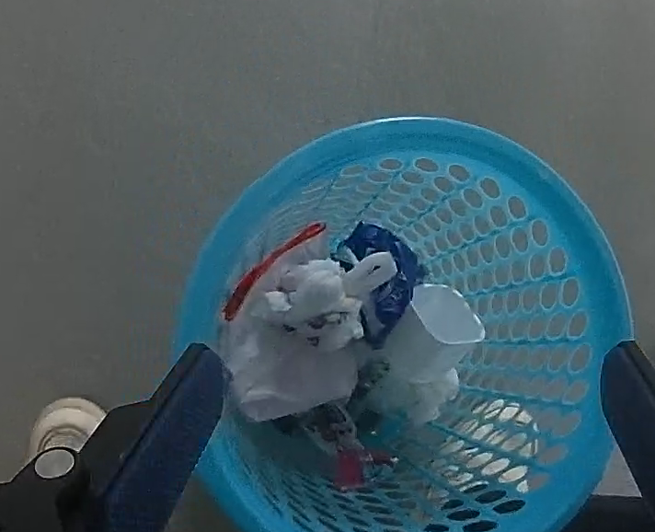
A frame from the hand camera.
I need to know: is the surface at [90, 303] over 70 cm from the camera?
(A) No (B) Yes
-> A
